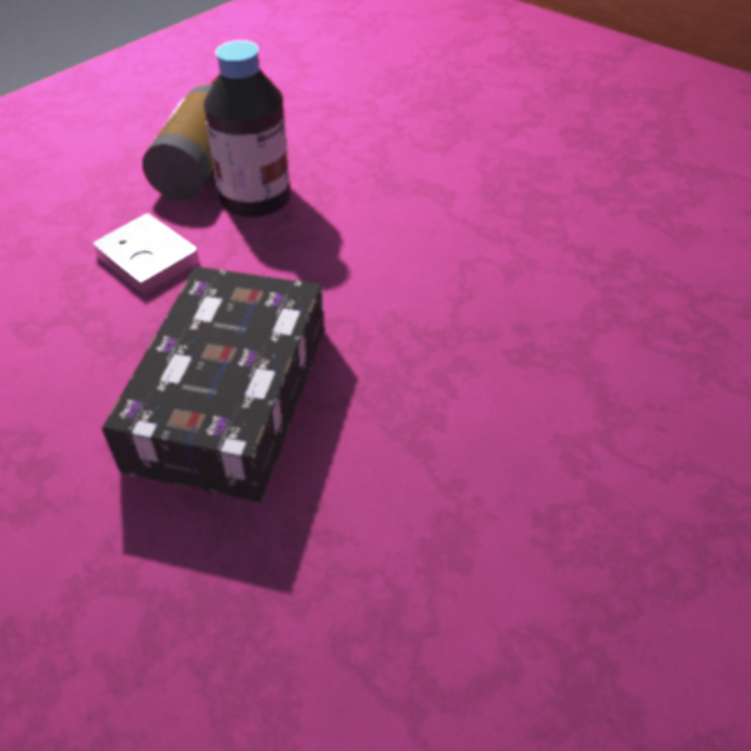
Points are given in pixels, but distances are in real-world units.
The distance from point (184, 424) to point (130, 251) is 20.1 cm.
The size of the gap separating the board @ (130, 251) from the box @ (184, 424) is 4.6 cm.
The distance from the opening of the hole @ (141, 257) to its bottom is 0.4 cm.
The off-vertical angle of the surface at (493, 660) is 90°.
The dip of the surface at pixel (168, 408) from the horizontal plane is 0°.
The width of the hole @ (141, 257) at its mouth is 1.9 cm.
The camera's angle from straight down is 42°.
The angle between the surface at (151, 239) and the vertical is 90°.
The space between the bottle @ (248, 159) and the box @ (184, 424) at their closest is 11.0 cm.
